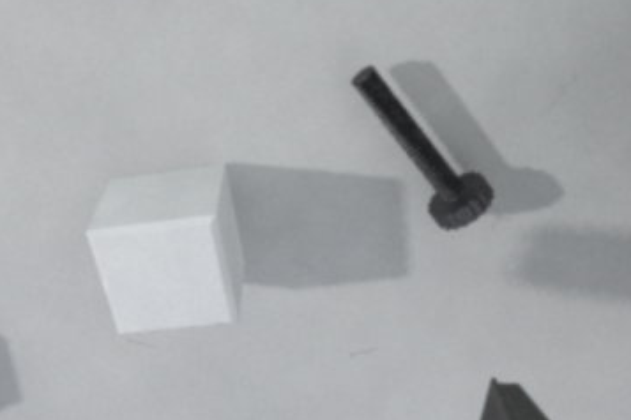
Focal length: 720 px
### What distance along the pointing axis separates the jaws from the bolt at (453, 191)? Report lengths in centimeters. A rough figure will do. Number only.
5

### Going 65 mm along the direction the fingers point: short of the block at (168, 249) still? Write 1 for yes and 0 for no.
0

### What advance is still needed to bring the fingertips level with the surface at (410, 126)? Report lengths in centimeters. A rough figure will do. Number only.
6

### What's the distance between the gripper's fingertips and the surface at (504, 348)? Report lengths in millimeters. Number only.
102

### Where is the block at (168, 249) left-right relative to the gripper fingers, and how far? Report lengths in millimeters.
left 14

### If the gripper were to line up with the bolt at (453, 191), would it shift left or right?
right

